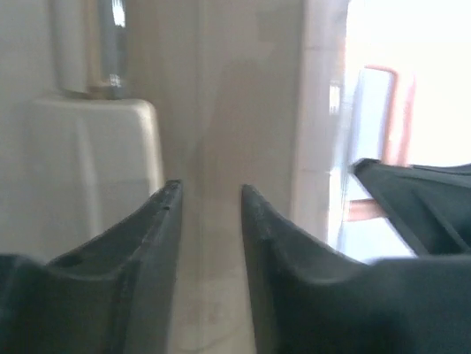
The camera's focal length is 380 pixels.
**Question:** How far forward along the approach axis does the beige latch at [100, 150] sit relative to the gripper's fingertips? Roughly is fine. Reply in plain English.
**Answer:** Approximately 0.03 metres.

**Question:** Is the beige latch at [100, 150] within 0.03 metres of the gripper's line of approach?
**Answer:** No.

